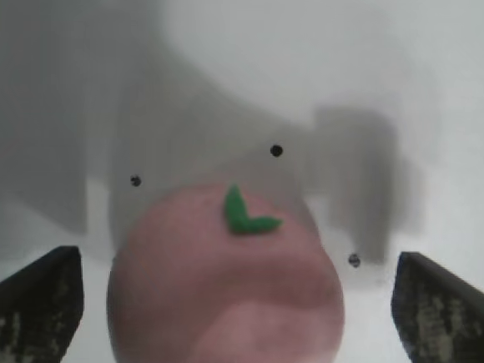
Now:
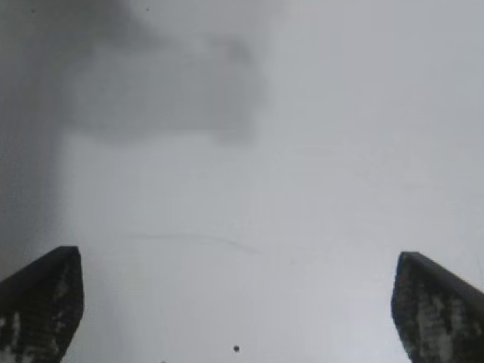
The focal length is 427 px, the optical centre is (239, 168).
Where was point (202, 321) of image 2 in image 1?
[204, 98]
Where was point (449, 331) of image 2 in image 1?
on the gripper
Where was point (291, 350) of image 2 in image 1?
[379, 152]
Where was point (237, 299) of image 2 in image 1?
[274, 52]
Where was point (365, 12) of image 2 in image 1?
out of view
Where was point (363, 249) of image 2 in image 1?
out of view
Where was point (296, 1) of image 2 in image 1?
out of view
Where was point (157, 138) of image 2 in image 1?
out of view
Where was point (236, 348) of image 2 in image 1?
[270, 153]
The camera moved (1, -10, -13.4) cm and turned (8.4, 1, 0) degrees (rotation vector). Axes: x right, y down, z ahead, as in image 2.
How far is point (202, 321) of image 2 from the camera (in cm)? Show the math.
Match in image 1: (204, 98)
Lens distortion: small
With the camera's turn undone = (204, 98) rotated by (-8.4, -1, 0) degrees = (197, 161)
Disparity in y = 161 − 321 = -160 px
Pixels from centre = 161 − 168 = -7 px
Depth = (focal length × move down − pixels from centre × move ahead) ÷ disparity = (427 × (-10) − (-7) × (-13.4)) ÷ (-160) = (-4270 − 93.8) ÷ (-160) = -4363.8 ÷ (-160) = 27.3 cm
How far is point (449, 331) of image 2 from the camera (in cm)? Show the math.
Match in image 1: it moves with the camera, so can't triangulate
Depth by eye ≈ 9.5 cm
